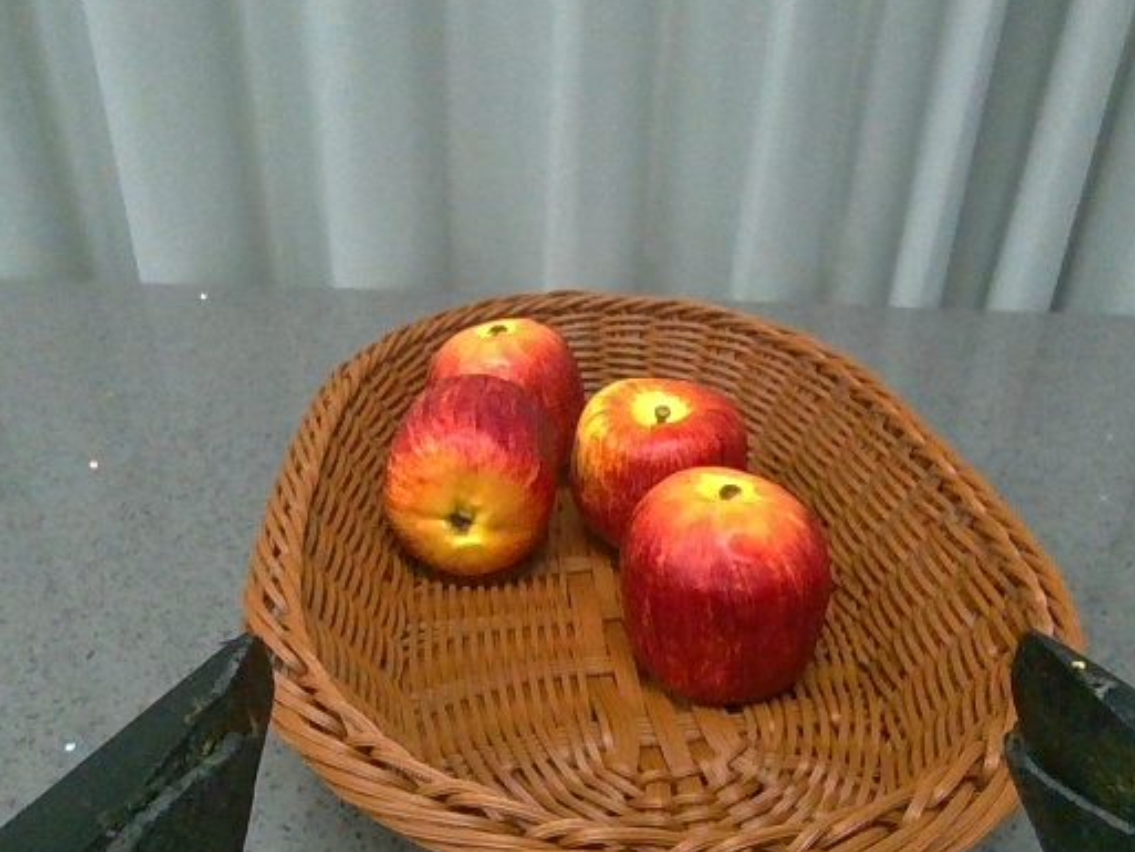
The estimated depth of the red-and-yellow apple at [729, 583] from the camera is 26 centimeters.
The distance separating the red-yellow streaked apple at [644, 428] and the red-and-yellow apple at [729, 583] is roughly 9 centimeters.
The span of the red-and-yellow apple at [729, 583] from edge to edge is 6 centimeters.
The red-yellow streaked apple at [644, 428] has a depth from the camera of 33 centimeters.
